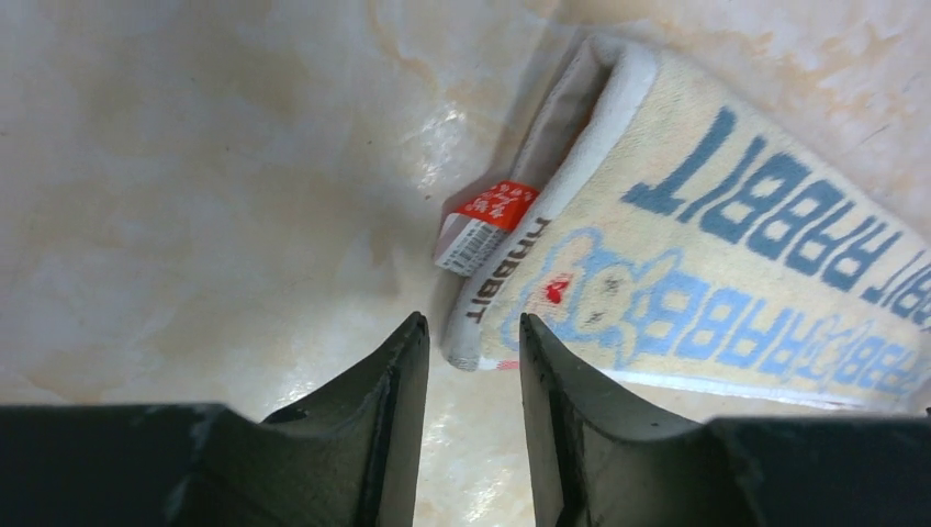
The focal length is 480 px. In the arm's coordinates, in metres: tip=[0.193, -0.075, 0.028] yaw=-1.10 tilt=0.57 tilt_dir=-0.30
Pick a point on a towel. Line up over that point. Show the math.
Towel: at (716, 269)
Spot straight below the gripper: (455, 301)
Error right in the picture: about 0.124 m
Error up in the picture: about -0.012 m, ignoring height (the point only appears above the landing spot because of the viewpoint)
Picture right, in the arm's axes = (cos(yaw), sin(yaw)) = (cos(-1.10), sin(-1.10)) = (0.454, -0.891)
Picture up, in the arm's axes = (-sin(yaw), cos(yaw)) = (0.891, 0.454)
Move = error right * picture right + error up * picture up = 0.124 * (0.454, -0.891) + (-0.012) * (0.891, 0.454) = (0.046, -0.116) m
New position = tip + move = (0.193, -0.075) + (0.046, -0.116) = (0.239, -0.191) m
Distance to move = sqrt(0.046^2 + (-0.116)^2) = 0.125 m
Lined up already (within 0.02 m)? 0.125 >= 0.02, so no
